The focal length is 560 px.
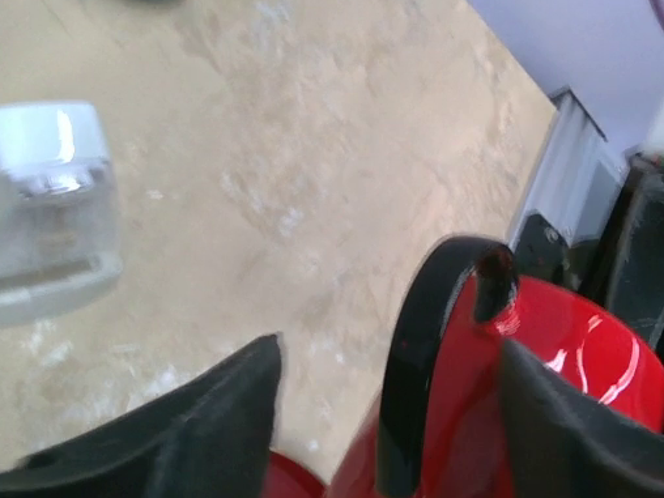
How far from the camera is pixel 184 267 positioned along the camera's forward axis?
44.4 cm

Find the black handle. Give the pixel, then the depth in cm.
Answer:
(418,366), 12.9 cm

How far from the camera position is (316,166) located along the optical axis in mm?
515

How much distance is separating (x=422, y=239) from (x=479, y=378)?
1.380 feet

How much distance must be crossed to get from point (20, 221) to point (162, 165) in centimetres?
20.6

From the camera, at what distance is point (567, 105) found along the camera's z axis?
2.349 ft

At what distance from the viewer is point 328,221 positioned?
513mm

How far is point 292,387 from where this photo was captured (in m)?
0.471

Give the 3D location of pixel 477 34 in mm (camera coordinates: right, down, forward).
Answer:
(174, -256, 653)

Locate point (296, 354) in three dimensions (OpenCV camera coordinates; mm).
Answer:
(-28, 88, 477)

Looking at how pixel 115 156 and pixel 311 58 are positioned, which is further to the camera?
pixel 311 58

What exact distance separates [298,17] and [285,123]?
0.350 ft

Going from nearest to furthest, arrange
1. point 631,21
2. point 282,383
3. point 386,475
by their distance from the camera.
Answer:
point 386,475, point 282,383, point 631,21

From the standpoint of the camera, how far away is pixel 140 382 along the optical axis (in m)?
0.416

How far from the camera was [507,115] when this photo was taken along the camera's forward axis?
0.659m

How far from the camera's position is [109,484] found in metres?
0.066

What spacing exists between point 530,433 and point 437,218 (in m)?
0.491

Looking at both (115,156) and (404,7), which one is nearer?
(115,156)
